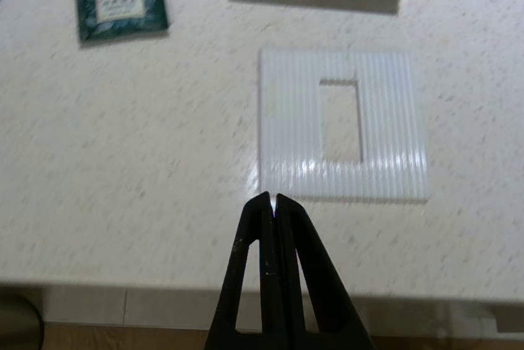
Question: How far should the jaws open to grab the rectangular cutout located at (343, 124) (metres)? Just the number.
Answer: 0.028

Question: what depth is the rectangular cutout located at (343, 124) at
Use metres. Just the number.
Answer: 0.311

